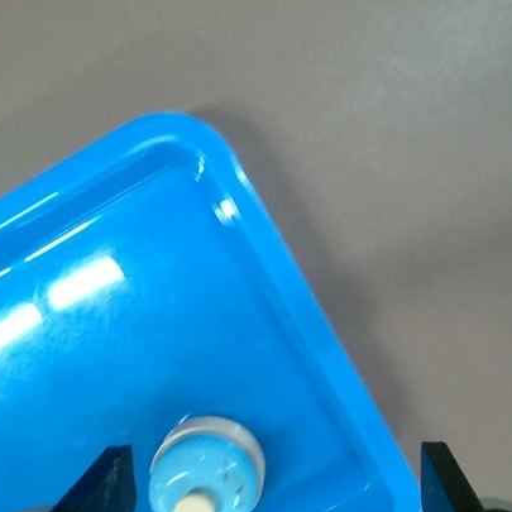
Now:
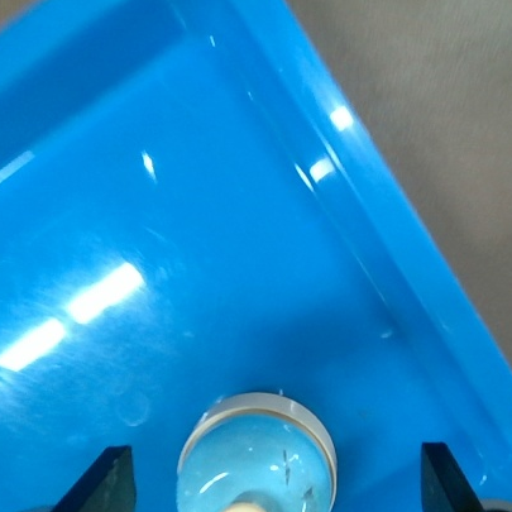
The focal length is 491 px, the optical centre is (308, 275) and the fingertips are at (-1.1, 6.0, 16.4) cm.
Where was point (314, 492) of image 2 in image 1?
[244, 489]
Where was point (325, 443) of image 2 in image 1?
[256, 454]
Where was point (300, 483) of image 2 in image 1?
[234, 483]
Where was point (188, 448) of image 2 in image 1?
[159, 453]
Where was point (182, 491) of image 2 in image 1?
[153, 484]
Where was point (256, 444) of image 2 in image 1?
[206, 455]
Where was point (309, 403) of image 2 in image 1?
[248, 424]
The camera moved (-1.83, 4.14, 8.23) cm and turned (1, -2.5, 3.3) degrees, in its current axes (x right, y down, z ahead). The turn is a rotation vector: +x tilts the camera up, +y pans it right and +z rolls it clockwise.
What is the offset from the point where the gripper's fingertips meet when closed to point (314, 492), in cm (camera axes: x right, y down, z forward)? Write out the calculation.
Same point in image 1: (244, 489)
Lens distortion: small
Corrected for the turn = (244, 489) rotated by (-1, 2.5, -3.3) degrees = (278, 501)
Disparity in x = 278 − 314 = -36 px
Pixels from centre = 278 − 308 = -30 px
Depth = (focal length × move right − pixels from centre × move ahead) / disparity = (491 × (-1.83) − (-30) × 8.23) / (-36) = (-898.53 − (-246.9)) / (-36) = -651.63 / (-36) = 18.1 cm
Right of the camera = (x − centre x) × depth / focal length = (314 − 308) × 18.1 / 491 = 0.2 cm
Down from the camera = (y − centre y) × depth / focal length = (492 − 275) × 18.1 / 491 = 8.0 cm
From the fingertips = (right, down, depth) − fingertips = (0.2, 8.0, 18.1) − (-1.1, 6.0, 16.4) = (1.3, 2.0, 1.7) cm
Is that point where the fingertips would close? no
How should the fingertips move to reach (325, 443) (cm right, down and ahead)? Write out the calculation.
Same point in image 1: (256, 454)
Lens distortion: small
Corrected for the turn = (256, 454) rotated by (-1, 2.5, -3.3) degrees = (288, 465)
Disparity in x = 288 − 325 = -37 px
Pixels from centre = 288 − 308 = -20 px
Depth = (focal length × move right − pixels from centre × move ahead) / disparity = (491 × (-1.83) − (-20) × 8.23) / (-37) = (-898.53 − (-164.6)) / (-37) = -733.93 / (-37) = 19.8 cm
Right of the camera = (x − centre x) × depth / focal length = (325 − 308) × 19.8 / 491 = 0.7 cm
Down from the camera = (y − centre y) × depth / focal length = (443 − 275) × 19.8 / 491 = 6.8 cm
From the fingertips = (right, down, depth) − fingertips = (0.7, 6.8, 19.8) − (-1.1, 6.0, 16.4) = (1.8, 0.8, 3.4) cm
Is that point where the fingertips would close? no
